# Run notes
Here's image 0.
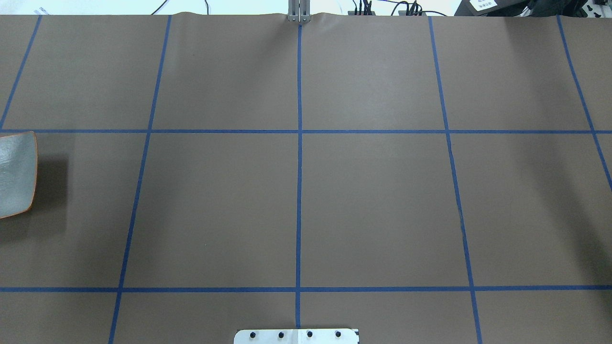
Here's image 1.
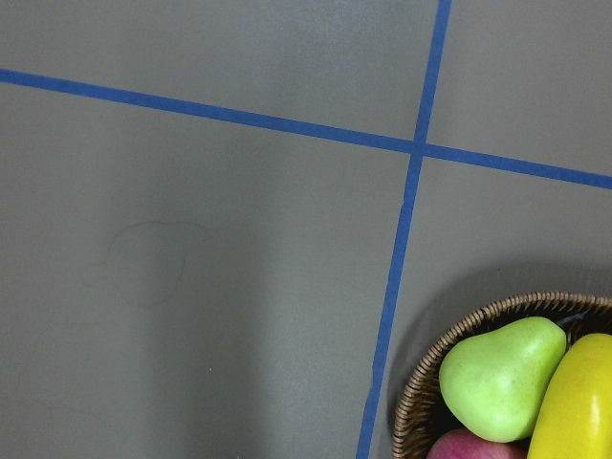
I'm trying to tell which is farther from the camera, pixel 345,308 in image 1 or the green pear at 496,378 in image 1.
pixel 345,308 in image 1
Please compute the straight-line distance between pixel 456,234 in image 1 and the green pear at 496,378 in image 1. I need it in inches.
4.6
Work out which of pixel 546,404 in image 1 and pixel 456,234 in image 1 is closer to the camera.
pixel 546,404 in image 1
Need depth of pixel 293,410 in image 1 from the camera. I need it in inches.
14.1
